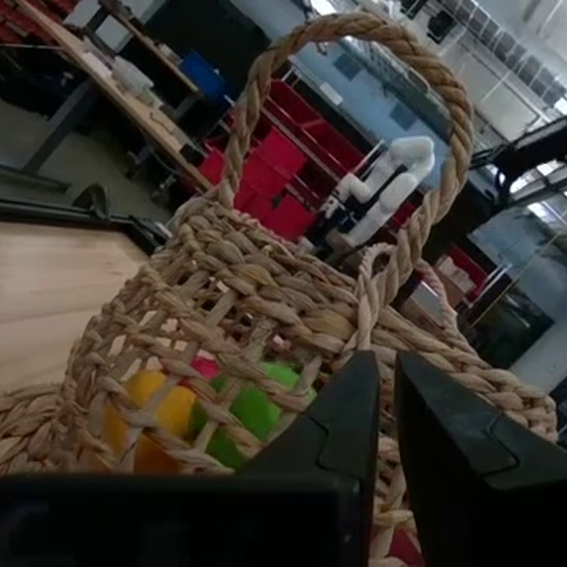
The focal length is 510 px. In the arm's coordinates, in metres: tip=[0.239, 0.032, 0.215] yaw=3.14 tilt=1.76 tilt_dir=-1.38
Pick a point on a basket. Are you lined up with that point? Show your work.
Basket: at (232, 315)
Spot straight below the gripper: below the picture
Gap right in the picture ≈ -0.040 m
Gap up in the picture ≈ 0.094 m
Picture right, in the arm's axes = (cos(yaw), sin(yaw)) = (cos(3.14), sin(3.14)) = (-1.000, 0.002)
Picture up, in the arm's axes = (-sin(yaw), cos(yaw)) = (-0.002, -1.000)
Move = gap right × picture right + gap up × picture up = -0.040 × (-1.000, 0.002) + 0.094 × (-0.002, -1.000) = (0.040, -0.094) m
Goal = tip + move = (0.239, 0.032) + (0.040, -0.094) = (0.279, -0.062) m
Distance to move = √(0.040² + (-0.094)²) = 0.102 m
Lined up (within 0.02 m)? 0.102 ≥ 0.02, so no
